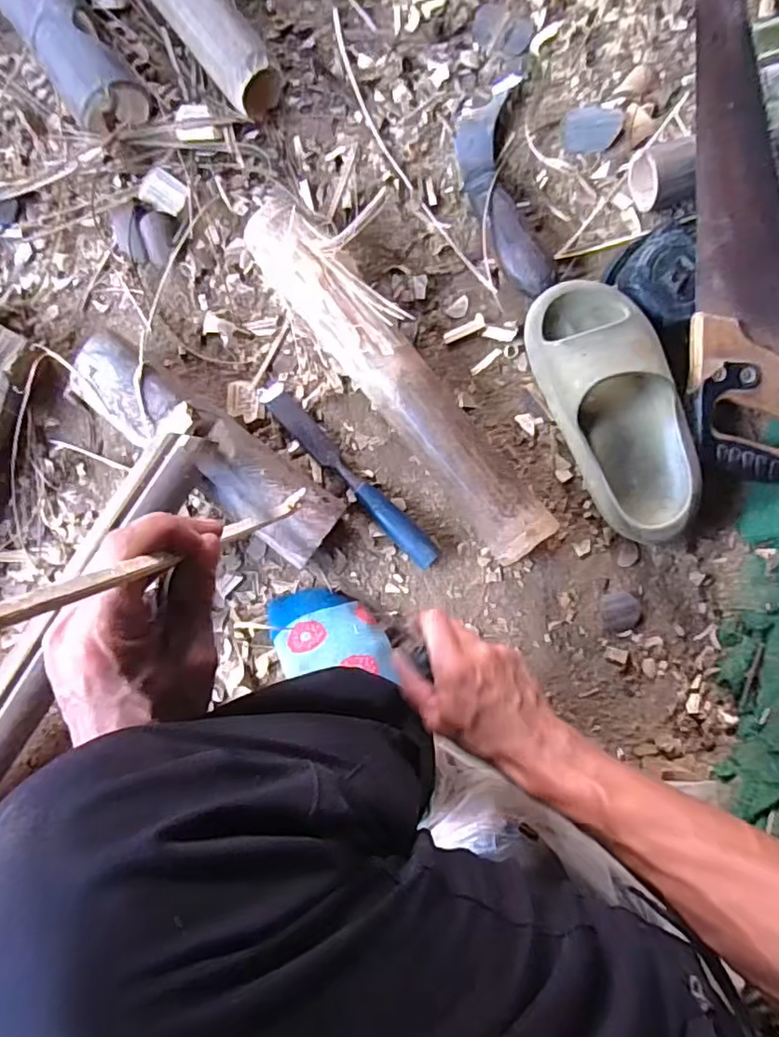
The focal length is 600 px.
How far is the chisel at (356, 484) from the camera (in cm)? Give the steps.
Edge pixels: (265, 389), (434, 564)
Actual size across the view: about 23.5 cm
Size in pixels = sqrt((434 - 265)^2 + (564 - 389)^2) = 243 px
Depth = focal length * actual size / size in pixels = 600 * 23.5 / 243 = 58.0 cm
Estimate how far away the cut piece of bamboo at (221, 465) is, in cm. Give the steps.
Edge pixels: (78, 351), (324, 539)
Actual size across the view: about 28.9 cm
Size in pixels = sqrt((324 - 78)^2 + (539 - 351)^2) = 310 px
Depth = focal length * actual size / size in pixels = 600 * 28.9 / 310 = 55.9 cm
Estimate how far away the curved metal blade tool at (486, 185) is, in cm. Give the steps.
Edge pixels: (495, 88), (533, 300)
Actual size across the view: about 20.9 cm
Size in pixels = sqrt((533 - 495)^2 + (300 - 88)^2) = 215 px
Depth = focal length * actual size / size in pixels = 600 * 20.9 / 215 = 58.3 cm
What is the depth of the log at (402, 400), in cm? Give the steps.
Edge pixels: (260, 206), (539, 547)
Actual size across the view: about 41.3 cm
Size in pixels = sqrt((539 - 260)^2 + (547 - 206)^2) = 441 px
Depth = focal length * actual size / size in pixels = 600 * 41.3 / 441 = 56.2 cm
